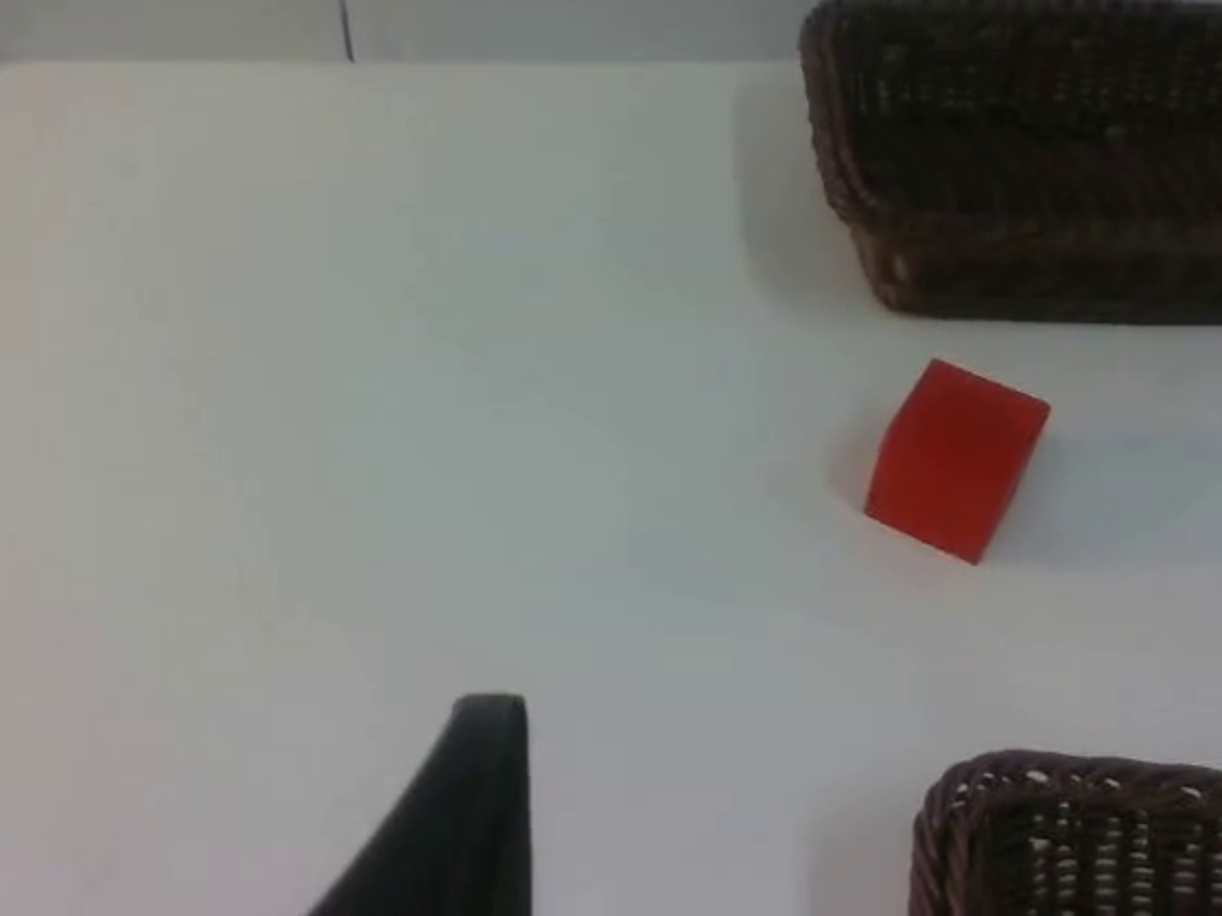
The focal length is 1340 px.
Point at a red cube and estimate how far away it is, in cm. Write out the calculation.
Location: (958, 444)
Edges: (917, 536), (987, 378)
Apparent size = √((987 − 917)² + (536 − 378)²) = 173 px
Physical size ≈ 6.7 cm
Depth = focal length × physical size ÷ apparent size = 1340 × 6.7 ÷ 173 = 51.9 cm
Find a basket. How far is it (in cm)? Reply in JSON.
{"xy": [1030, 156], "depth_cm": 68.3}
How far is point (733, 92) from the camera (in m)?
0.746
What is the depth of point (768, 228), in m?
0.665
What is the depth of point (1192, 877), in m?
0.408
